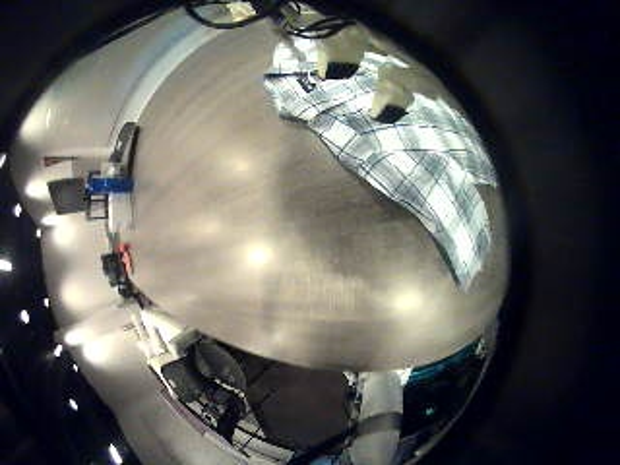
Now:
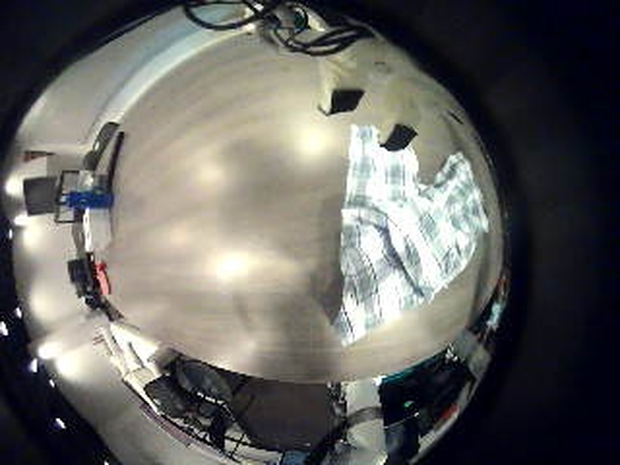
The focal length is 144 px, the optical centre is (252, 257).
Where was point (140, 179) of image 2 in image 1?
[155, 162]
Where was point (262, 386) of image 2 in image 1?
[279, 379]
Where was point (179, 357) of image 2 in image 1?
[199, 340]
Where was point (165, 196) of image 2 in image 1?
[172, 169]
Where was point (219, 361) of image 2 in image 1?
[216, 331]
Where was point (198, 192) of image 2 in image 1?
[195, 156]
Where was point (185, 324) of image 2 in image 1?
[187, 290]
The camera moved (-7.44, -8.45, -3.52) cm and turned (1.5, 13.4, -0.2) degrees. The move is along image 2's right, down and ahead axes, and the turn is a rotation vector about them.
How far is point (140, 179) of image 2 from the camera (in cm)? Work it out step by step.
In image 1: (155, 162)
Lens distortion: too large to triangulate
Depth by eye ≈ 35.0 cm
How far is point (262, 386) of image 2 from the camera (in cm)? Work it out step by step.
In image 1: (279, 379)
Lens distortion: too large to triangulate
Depth by eye ≈ 128.3 cm
